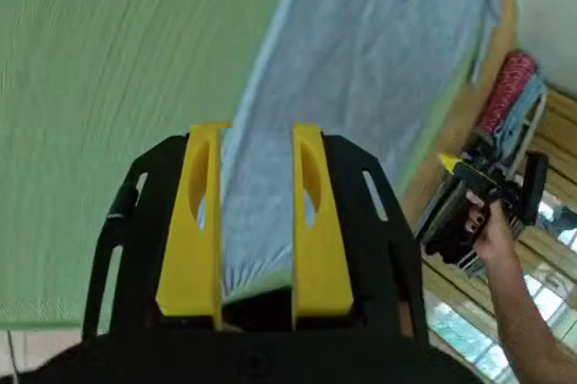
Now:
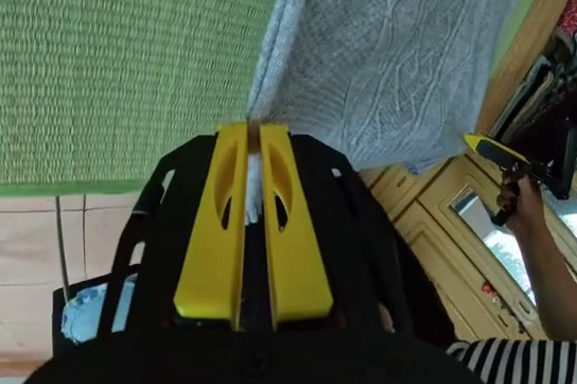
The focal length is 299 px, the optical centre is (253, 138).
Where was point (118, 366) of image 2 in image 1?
on the gripper
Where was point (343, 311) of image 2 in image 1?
on the gripper
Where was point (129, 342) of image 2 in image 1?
on the gripper
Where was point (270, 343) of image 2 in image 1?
on the gripper
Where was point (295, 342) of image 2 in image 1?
on the gripper
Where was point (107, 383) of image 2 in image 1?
on the gripper
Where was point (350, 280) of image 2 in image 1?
on the gripper
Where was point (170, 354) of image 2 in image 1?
on the gripper
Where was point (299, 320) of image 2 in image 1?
on the gripper
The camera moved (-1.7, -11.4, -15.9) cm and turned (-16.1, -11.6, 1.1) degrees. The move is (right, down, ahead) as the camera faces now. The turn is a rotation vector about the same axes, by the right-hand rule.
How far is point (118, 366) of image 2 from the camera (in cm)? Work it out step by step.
Match in image 1: it moves with the camera, so can't triangulate
Depth ≈ 4.4 cm
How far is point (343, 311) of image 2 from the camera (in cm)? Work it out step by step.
Match in image 1: it moves with the camera, so can't triangulate
Depth ≈ 6.0 cm
